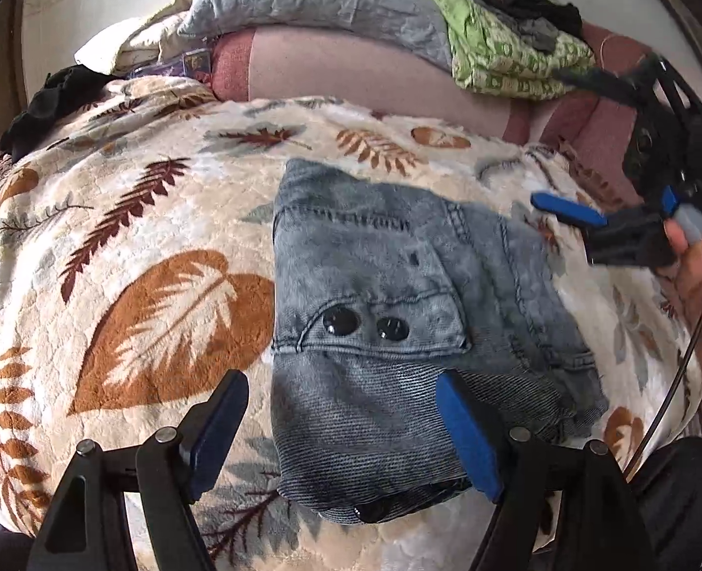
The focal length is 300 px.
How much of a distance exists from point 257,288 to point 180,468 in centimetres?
14.3

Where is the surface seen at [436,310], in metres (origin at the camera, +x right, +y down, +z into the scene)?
(0.041, 0.011, 0.138)

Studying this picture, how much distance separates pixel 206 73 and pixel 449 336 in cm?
69.8

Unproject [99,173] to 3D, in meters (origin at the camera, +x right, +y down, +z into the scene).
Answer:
(-0.289, -0.134, 0.239)

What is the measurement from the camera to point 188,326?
16.1cm

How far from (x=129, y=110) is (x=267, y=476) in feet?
2.007

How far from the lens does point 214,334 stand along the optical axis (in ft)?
0.531

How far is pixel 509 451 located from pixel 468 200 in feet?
0.987

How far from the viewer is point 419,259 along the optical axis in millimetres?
169

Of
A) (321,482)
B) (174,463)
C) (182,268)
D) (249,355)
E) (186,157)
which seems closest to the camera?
(174,463)

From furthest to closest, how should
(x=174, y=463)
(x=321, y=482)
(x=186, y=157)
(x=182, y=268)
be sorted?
(x=186, y=157)
(x=182, y=268)
(x=321, y=482)
(x=174, y=463)

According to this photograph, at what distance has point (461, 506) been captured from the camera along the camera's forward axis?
12.3 cm

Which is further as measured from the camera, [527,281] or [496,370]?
[527,281]

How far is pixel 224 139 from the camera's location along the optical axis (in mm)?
343

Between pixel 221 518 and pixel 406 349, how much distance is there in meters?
0.119

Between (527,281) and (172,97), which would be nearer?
(527,281)

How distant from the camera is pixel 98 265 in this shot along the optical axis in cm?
17.4

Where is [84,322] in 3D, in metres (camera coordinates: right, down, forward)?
(-0.176, 0.023, 0.140)

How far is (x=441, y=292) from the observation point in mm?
147

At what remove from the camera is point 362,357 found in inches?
4.71

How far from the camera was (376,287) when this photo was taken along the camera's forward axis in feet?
0.481

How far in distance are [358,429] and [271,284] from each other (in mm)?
125
